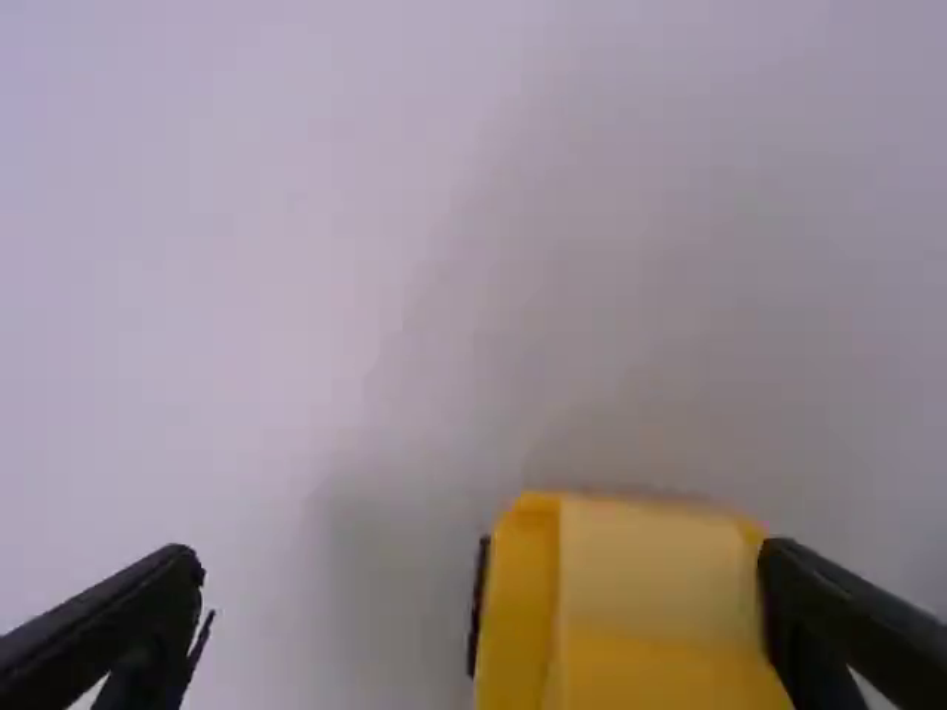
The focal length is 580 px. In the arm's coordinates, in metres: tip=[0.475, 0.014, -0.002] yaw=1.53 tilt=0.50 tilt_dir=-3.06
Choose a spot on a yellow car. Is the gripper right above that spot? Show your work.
Yellow car: at (613, 605)
Going straight down, the gripper lands at: (490, 525)
Offset right in the picture: about 0.021 m
Offset up in the picture: about -0.002 m
Picture right, in the arm's axes = (cos(yaw), sin(yaw)) = (cos(1.53), sin(1.53)) = (0.041, 0.999)
Picture up, in the arm's axes = (-sin(yaw), cos(yaw)) = (-0.999, 0.041)
Move = offset right * picture right + offset up * picture up = 0.021 * (0.041, 0.999) + (-0.002) * (-0.999, 0.041) = (0.003, 0.021) m
Target = tip + move = (0.475, 0.014) + (0.003, 0.021) = (0.478, 0.035) m
Length of the move = sqrt(0.003^2 + 0.021^2) = 0.021 m
Lined up (within 0.02 m)? 0.021 >= 0.02, so no
